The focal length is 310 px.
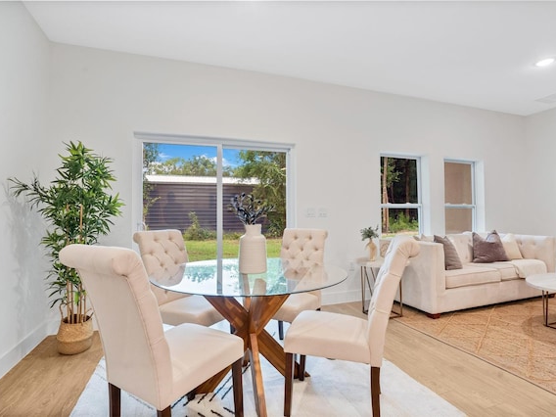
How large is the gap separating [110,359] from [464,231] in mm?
5241

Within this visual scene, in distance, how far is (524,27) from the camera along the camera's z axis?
2.80 m

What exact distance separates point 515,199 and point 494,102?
1.69m

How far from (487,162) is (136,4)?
17.3 ft

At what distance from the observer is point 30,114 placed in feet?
8.66

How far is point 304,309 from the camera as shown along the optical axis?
7.50 feet

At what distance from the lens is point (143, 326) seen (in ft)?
3.98

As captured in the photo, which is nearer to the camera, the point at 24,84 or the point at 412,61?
the point at 24,84

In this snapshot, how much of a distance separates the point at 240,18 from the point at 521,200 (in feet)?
17.5

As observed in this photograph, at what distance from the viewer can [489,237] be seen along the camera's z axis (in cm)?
411

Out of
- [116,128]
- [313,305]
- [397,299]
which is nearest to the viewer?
[313,305]

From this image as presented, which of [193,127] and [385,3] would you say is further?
[193,127]

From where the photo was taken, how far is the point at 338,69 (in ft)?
11.8

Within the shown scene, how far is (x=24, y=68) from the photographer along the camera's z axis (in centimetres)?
254

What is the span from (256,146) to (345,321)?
8.25 ft

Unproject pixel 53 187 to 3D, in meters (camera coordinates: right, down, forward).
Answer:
(-1.78, -0.17, 2.49)

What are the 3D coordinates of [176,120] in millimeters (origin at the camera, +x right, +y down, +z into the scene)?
(-1094, -948, 3374)

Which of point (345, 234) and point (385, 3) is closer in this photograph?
point (385, 3)

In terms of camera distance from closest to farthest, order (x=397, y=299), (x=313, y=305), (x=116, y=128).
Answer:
1. (x=313, y=305)
2. (x=116, y=128)
3. (x=397, y=299)

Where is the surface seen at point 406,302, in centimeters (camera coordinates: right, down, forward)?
(150, 110, 358)

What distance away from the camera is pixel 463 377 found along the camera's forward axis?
208 centimetres

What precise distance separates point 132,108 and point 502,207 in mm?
5620

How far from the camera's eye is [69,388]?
79.4 inches
